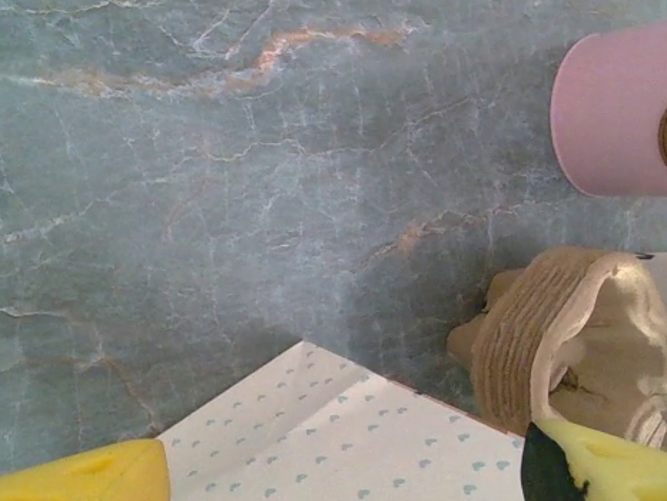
Along the viewing direction, how far away is the pink cup seen at column 644, row 112? Report lengths in inches.
11.6 in
how far behind the spot at column 85, row 460, depth-wise, is the spot at column 468, row 425? Report lengths in inches.
3.6 in
Does the spot at column 504, row 378 lie farther from the camera than the spot at column 528, row 238? (Y/N)
N
The spot at column 425, row 279 vs the spot at column 641, row 491: how much deeper into the scene is the first? Report lengths in inches.
9.1 in
Give me the depth of the spot at column 261, row 444. Report lengths in inches.
7.7 in
Tell me how far it is between the pink cup seen at column 644, row 112 and the spot at column 468, row 425. Report lengths in inches.
8.5 in
